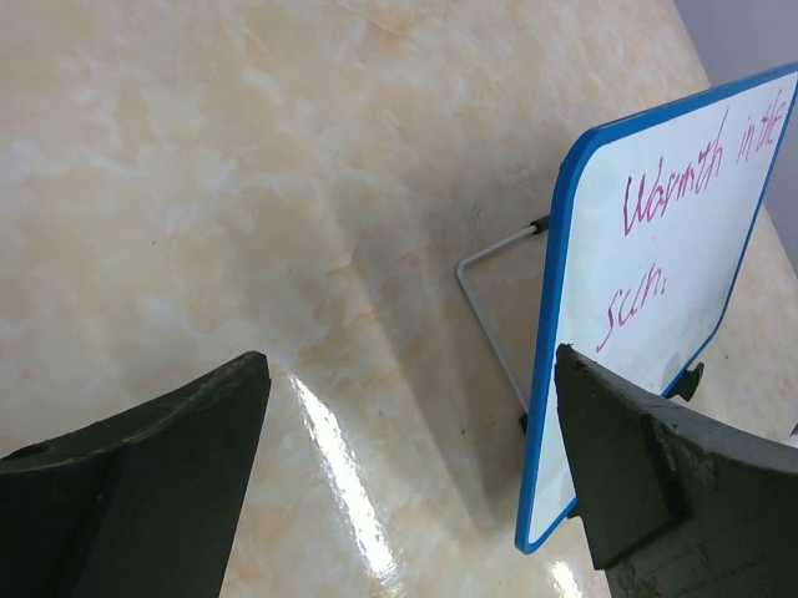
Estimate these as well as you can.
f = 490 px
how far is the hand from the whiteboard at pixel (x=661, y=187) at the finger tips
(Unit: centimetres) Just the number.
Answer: 14.1
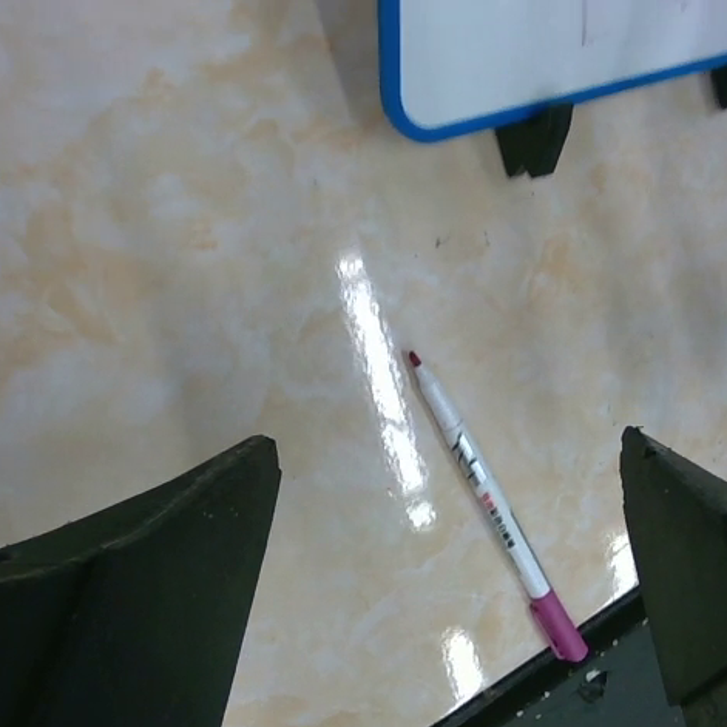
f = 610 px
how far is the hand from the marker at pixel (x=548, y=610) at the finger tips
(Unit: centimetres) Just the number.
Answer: 16.4
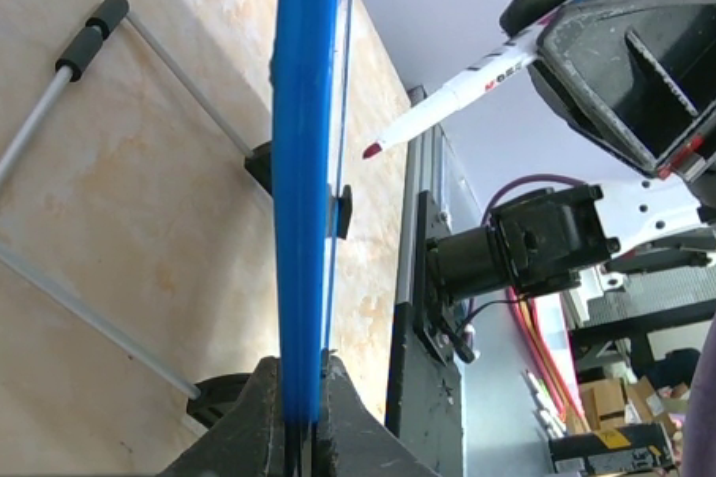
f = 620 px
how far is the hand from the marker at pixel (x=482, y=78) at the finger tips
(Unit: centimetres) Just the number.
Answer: 12.0
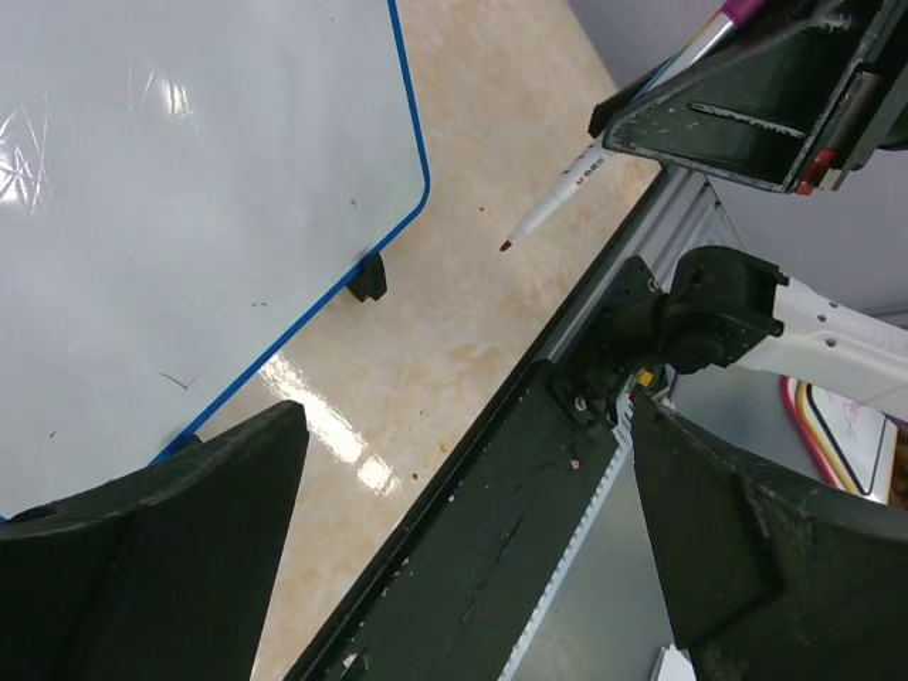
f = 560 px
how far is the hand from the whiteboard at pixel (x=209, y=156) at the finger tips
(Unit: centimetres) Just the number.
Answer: 17.7
